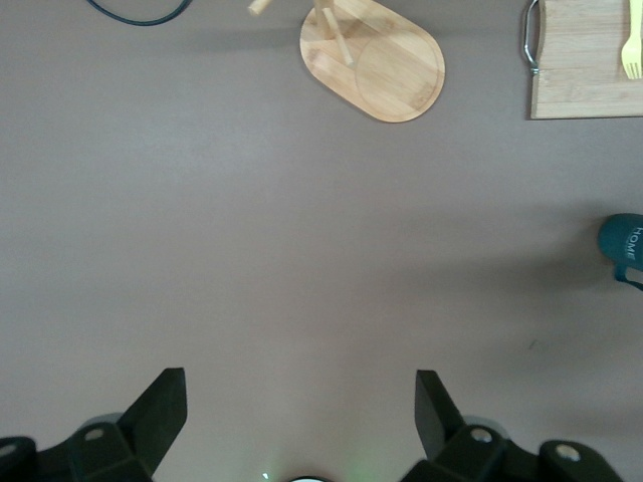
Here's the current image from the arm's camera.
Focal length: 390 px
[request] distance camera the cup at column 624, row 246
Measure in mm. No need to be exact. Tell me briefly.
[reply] 542 mm from the camera.
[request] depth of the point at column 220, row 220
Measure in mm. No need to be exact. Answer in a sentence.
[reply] I'd say 615 mm.
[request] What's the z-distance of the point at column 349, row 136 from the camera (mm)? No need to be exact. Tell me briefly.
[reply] Roughly 587 mm.
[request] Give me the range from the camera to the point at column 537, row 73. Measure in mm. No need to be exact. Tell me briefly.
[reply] 549 mm or so.
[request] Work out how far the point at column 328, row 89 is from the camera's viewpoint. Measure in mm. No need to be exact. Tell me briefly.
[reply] 576 mm.
